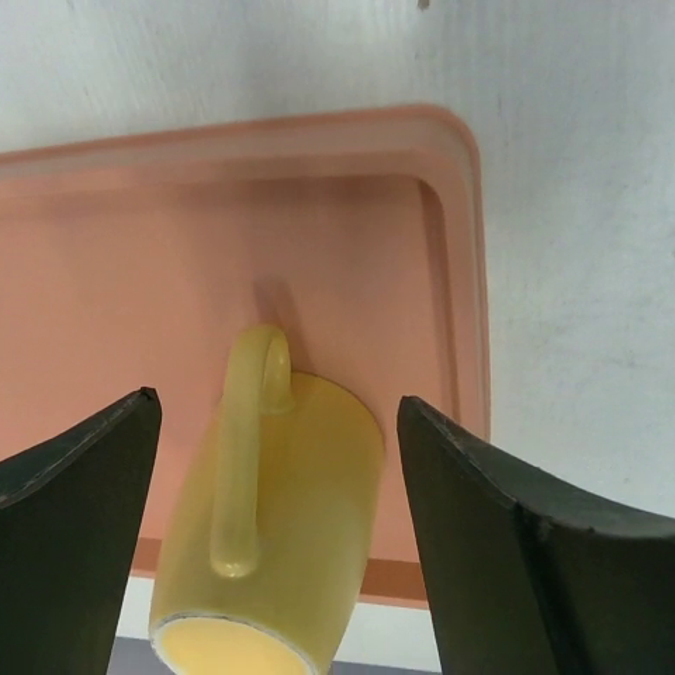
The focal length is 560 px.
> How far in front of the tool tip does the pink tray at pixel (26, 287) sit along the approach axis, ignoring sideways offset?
9.3cm
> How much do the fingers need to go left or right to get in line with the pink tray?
11.7cm to the left
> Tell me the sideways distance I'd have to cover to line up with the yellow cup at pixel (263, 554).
0.4cm to the left
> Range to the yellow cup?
17.2cm
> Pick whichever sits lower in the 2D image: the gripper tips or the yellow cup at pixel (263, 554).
the yellow cup at pixel (263, 554)
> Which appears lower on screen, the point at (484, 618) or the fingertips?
the point at (484, 618)
